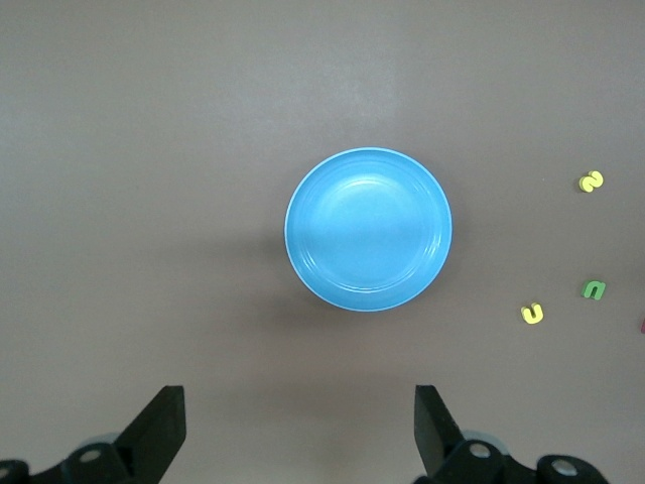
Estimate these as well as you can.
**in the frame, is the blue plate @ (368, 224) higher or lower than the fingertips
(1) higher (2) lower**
1

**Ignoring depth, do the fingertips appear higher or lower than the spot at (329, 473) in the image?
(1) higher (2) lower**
1

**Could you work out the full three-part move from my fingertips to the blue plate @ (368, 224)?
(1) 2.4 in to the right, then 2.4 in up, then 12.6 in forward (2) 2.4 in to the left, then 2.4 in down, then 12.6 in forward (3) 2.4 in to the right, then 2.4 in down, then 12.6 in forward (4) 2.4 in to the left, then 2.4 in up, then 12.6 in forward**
1

